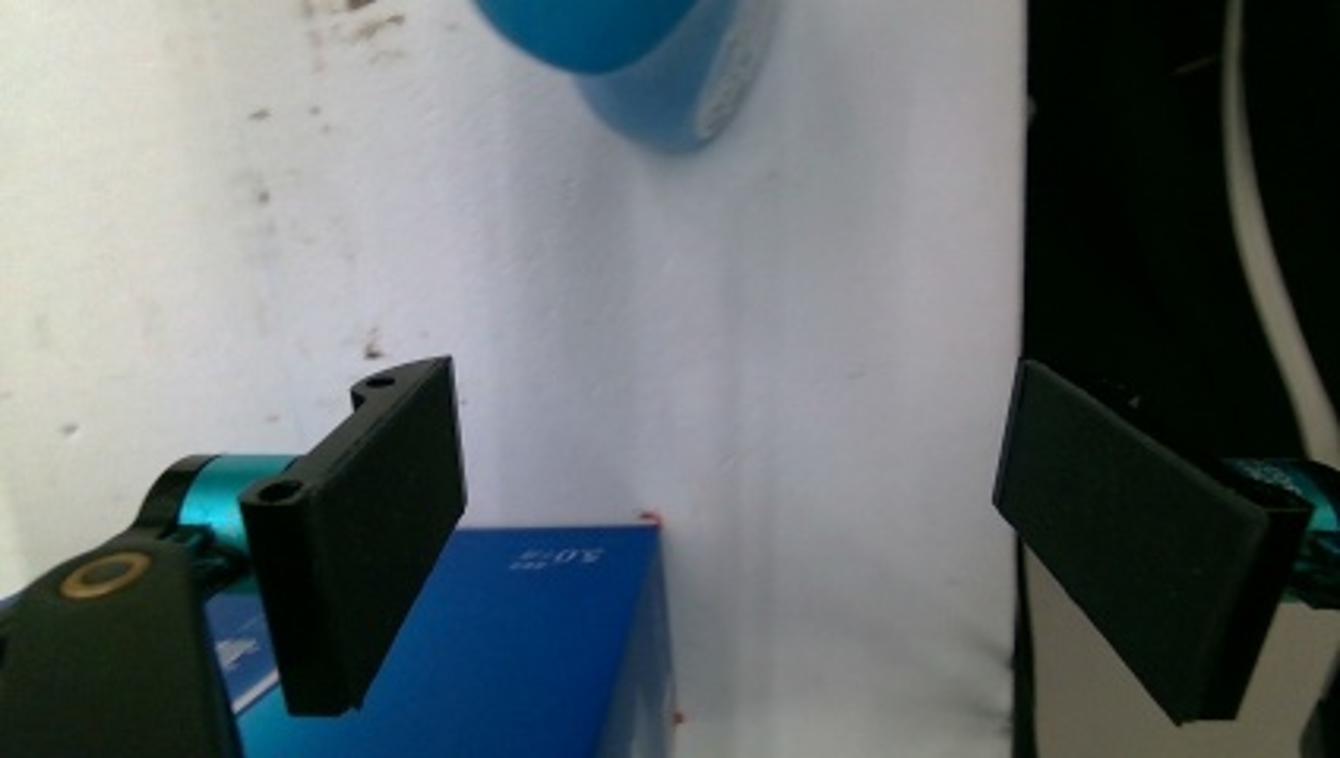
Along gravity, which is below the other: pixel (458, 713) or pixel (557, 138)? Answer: Pixel (557, 138) is lower.
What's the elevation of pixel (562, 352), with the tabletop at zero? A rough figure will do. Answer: It's 0 centimetres up.
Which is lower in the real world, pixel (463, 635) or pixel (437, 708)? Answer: It's pixel (463, 635).
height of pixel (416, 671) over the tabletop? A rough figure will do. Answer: Its height is 10 centimetres.
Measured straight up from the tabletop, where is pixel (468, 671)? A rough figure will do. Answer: Its height is 10 centimetres.
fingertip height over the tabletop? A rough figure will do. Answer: The drop is 15 centimetres.
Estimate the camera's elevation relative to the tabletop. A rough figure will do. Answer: It's 26 centimetres up.
